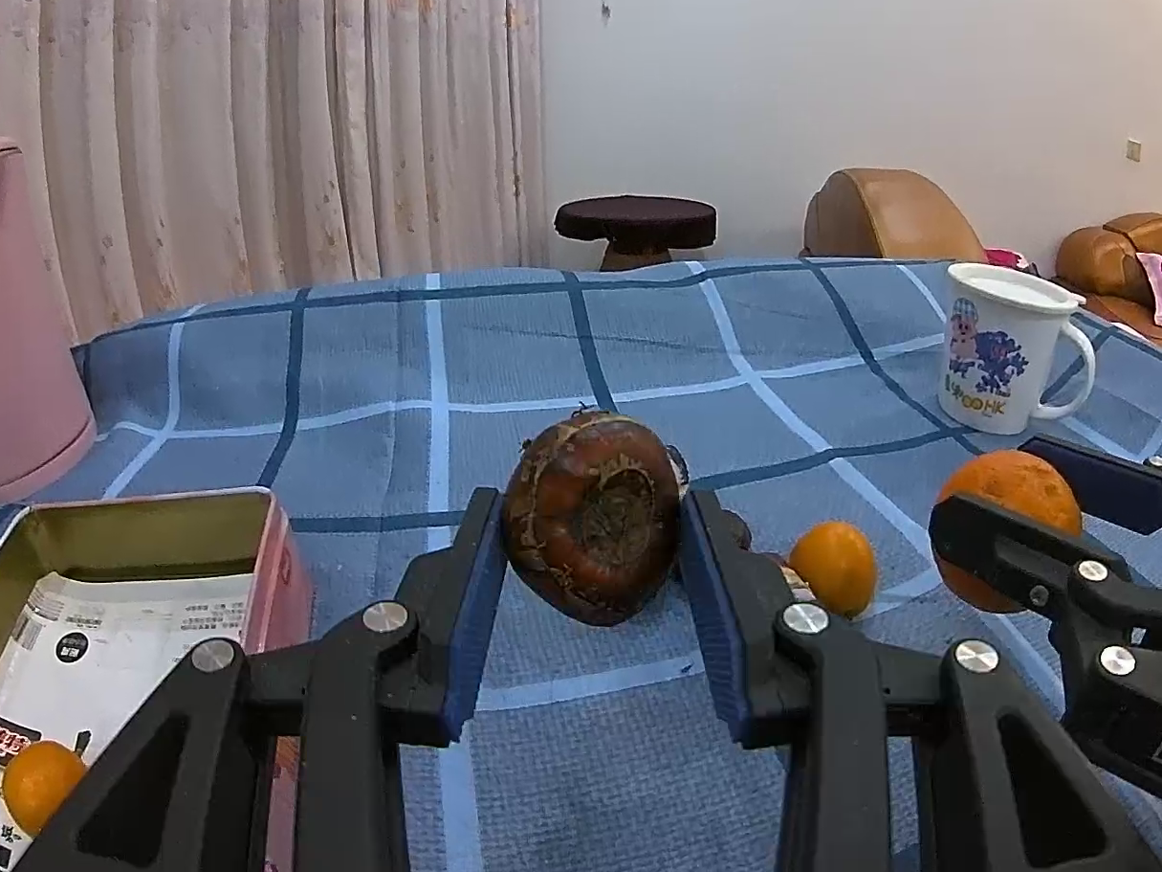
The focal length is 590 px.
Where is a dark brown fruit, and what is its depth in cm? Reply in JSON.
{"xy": [590, 504], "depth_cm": 10.6}
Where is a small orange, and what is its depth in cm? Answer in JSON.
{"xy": [834, 561], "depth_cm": 19.9}
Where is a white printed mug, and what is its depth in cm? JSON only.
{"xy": [1004, 319], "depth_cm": 29.3}
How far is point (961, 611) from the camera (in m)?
0.189
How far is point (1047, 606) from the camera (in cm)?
8.6
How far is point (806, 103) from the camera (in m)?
2.237
